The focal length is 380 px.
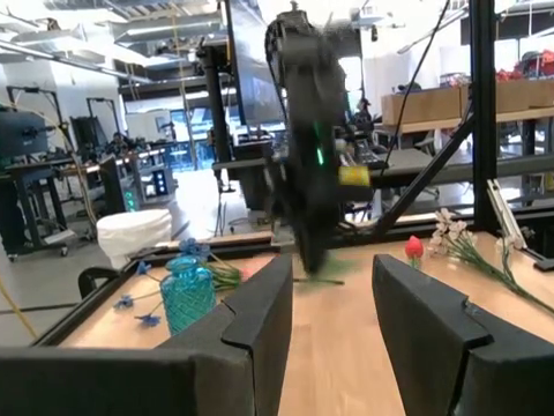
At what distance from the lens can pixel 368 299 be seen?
1.733 feet

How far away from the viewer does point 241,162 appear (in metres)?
1.344

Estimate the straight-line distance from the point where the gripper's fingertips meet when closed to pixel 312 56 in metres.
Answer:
0.300

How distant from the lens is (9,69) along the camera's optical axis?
4.885 meters

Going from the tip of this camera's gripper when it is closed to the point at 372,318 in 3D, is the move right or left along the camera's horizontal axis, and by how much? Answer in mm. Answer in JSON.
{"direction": "right", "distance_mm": 107}

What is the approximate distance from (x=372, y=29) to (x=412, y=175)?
13.369ft

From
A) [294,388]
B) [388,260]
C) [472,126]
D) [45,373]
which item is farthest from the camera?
[472,126]

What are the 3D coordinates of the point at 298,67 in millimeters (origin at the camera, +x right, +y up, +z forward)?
(21, 134, 358)

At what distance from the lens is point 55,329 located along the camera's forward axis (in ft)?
1.752

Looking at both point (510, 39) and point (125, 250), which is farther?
point (510, 39)

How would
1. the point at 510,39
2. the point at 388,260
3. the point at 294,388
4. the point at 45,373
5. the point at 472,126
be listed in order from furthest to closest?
1. the point at 510,39
2. the point at 472,126
3. the point at 294,388
4. the point at 388,260
5. the point at 45,373

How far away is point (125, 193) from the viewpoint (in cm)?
404.1

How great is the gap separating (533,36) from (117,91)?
17.097ft

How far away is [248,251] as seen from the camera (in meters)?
0.781

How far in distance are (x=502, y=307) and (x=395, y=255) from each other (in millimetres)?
233

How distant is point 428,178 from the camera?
2.408ft

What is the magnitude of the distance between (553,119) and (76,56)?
5363 millimetres

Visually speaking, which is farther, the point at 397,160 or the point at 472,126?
the point at 397,160

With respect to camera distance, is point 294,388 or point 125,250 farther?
point 125,250

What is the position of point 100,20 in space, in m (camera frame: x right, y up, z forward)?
(-2.211, 2.364, 4.857)

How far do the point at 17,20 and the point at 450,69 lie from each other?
514.7cm

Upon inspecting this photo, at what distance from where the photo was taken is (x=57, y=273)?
3499mm

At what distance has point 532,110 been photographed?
2.254 meters

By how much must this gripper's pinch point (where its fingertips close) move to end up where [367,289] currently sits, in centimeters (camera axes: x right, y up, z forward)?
(12.1, -10.4, 45.3)

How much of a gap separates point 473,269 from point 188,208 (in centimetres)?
365.9

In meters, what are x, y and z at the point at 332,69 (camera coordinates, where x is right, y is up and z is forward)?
(0.054, 0.133, 0.358)

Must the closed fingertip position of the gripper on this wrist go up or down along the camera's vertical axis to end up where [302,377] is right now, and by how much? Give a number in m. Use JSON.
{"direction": "down", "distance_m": 0.157}
